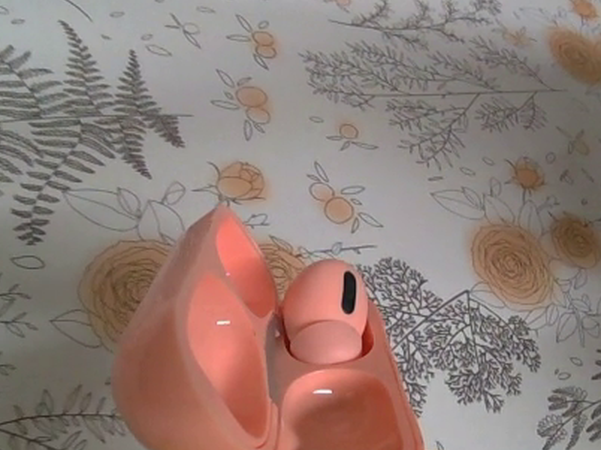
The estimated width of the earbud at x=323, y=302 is 1.4 centimetres.
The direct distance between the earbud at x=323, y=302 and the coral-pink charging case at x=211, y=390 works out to 3.6 centimetres.
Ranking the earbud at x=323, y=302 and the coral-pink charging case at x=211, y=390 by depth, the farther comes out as the earbud.
